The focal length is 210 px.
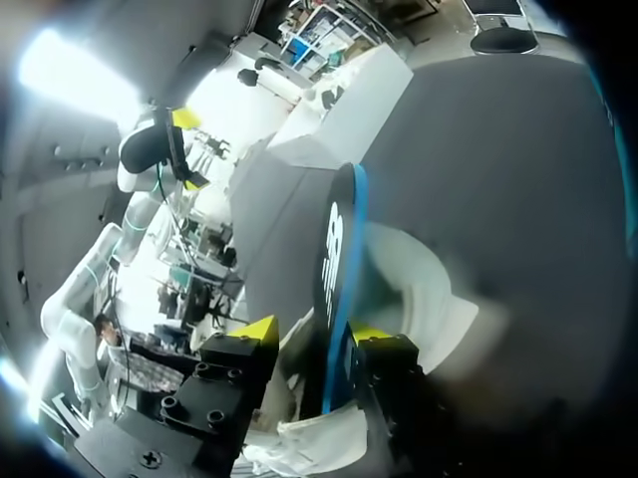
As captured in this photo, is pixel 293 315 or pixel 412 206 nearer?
pixel 412 206

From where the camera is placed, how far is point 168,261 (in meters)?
1.777

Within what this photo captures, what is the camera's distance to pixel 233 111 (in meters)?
3.710

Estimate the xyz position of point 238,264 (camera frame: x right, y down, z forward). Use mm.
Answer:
(-249, 78, 680)

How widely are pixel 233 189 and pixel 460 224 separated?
2055 millimetres

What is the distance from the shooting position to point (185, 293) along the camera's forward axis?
6.013 feet

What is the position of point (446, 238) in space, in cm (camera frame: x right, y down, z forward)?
(12.7, -0.3, 17.1)

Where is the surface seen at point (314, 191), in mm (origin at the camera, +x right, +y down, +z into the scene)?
(4, -104, 436)

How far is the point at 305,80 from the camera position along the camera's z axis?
3.781m

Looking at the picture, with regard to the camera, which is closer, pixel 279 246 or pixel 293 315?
pixel 293 315

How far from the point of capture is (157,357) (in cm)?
137.7

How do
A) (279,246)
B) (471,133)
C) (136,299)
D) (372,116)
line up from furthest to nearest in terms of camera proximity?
(136,299) → (279,246) → (372,116) → (471,133)

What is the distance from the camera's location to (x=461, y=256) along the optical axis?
5.99 inches

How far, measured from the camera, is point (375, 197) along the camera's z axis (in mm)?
276

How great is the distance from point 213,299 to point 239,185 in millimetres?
2498

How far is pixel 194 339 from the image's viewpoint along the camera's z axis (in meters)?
2.425

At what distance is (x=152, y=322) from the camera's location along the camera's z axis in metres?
3.100

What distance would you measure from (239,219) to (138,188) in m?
0.644

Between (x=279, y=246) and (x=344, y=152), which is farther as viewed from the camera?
(x=279, y=246)

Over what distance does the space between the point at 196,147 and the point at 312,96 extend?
123.9 cm

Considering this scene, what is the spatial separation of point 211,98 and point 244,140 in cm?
132.7

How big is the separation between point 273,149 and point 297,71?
15.464ft

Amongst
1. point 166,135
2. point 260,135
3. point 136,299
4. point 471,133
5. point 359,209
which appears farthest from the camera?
point 260,135
